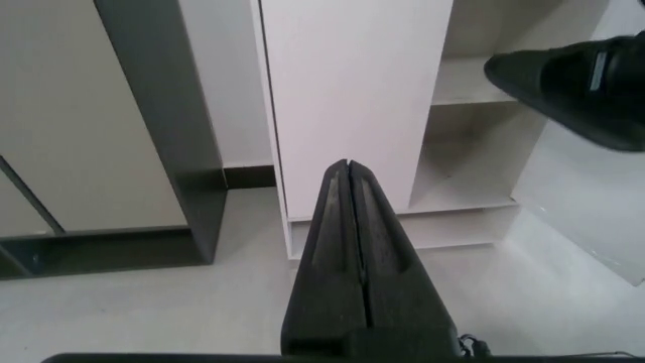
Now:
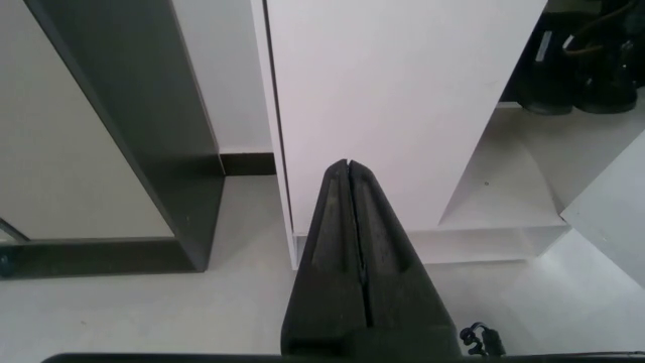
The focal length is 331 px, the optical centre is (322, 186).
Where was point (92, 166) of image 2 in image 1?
[128, 157]
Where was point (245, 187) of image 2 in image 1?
[246, 197]
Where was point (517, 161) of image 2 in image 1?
[474, 158]
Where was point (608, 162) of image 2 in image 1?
[534, 144]
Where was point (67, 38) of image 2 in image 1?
[126, 54]
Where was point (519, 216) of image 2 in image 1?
[477, 198]
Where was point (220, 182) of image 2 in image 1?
[223, 194]
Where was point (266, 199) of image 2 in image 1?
[264, 206]
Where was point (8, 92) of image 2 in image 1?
[78, 95]
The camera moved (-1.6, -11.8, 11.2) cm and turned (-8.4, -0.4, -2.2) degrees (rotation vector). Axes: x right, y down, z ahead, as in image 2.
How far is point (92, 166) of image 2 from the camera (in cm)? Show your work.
Same point in image 1: (128, 157)
Lens distortion: small
Corrected for the turn = (128, 157) rotated by (8.4, 0.4, 2.2) degrees = (128, 100)
Parallax in y = 100 - 166 = -66 px
Pixels from centre = 100 - 186 = -86 px
Depth = (focal length · move down - pixels from centre · move ahead) / parallax = (331 · (-11.8) - (-86) · 11.2) / (-66) = (-3905.8 - (-963.2)) / (-66) = -2942.6 / (-66) = 44.6 cm
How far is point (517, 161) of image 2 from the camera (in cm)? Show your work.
Same point in image 1: (474, 158)
Lens distortion: small
Corrected for the turn = (474, 158) rotated by (8.4, 0.4, 2.2) degrees = (482, 114)
Parallax in y = 114 - 161 = -47 px
Pixels from centre = 114 - 186 = -72 px
Depth = (focal length · move down - pixels from centre · move ahead) / parallax = (331 · (-11.8) - (-72) · 11.2) / (-47) = (-3905.8 - (-806.4)) / (-47) = -3099.4 / (-47) = 65.9 cm
